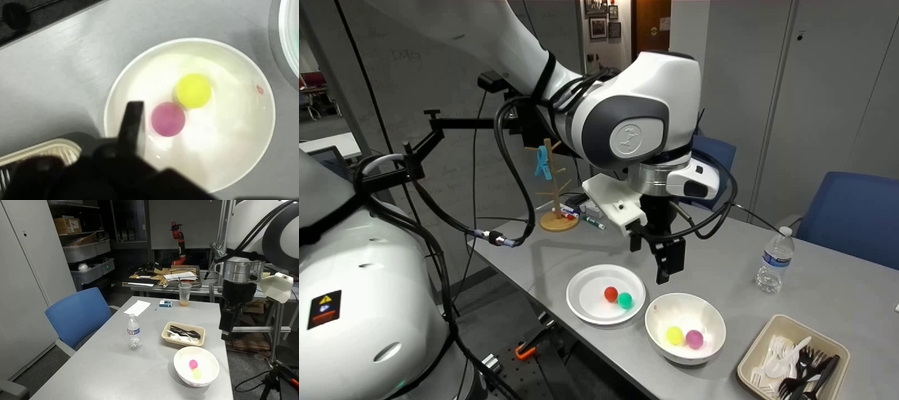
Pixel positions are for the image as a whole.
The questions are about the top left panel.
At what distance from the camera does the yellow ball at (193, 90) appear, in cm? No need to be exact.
41 cm

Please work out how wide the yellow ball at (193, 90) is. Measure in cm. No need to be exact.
4 cm

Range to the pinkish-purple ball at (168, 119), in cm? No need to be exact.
43 cm

